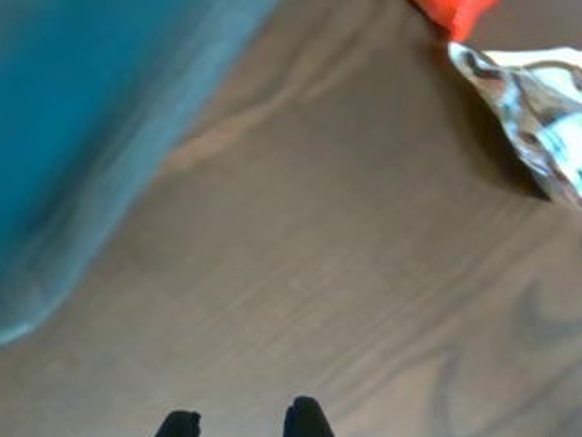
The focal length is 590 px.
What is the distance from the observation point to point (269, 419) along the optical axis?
322 millimetres

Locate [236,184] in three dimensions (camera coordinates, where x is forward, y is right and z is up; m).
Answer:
(0.362, -0.034, 0.021)

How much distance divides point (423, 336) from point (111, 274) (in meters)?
0.19

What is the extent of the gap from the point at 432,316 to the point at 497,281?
53 millimetres

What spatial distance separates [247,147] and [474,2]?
192 millimetres

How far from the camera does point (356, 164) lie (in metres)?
0.39

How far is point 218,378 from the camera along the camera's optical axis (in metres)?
0.32

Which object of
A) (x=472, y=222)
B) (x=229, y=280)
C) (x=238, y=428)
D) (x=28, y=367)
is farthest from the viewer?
(x=472, y=222)

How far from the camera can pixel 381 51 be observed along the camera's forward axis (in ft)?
1.40

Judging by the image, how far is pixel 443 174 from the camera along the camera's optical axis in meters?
0.41

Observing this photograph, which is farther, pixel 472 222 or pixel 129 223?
pixel 472 222

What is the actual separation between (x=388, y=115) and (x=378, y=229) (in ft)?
0.27

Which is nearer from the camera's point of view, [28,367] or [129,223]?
[28,367]

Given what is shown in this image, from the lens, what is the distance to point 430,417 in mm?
349

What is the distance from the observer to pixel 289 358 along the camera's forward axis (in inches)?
13.23

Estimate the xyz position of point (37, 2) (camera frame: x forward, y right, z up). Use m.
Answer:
(0.336, -0.151, 0.129)

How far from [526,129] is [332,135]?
12.0 cm

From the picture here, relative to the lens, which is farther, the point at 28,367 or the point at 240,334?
the point at 240,334

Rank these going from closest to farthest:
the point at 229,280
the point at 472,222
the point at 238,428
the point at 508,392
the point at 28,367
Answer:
1. the point at 28,367
2. the point at 238,428
3. the point at 229,280
4. the point at 508,392
5. the point at 472,222

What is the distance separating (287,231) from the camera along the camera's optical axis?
361mm

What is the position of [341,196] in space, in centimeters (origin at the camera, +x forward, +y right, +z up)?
(38.0, 3.0, 1.3)

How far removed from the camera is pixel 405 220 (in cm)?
38.7

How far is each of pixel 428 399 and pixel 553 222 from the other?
155mm
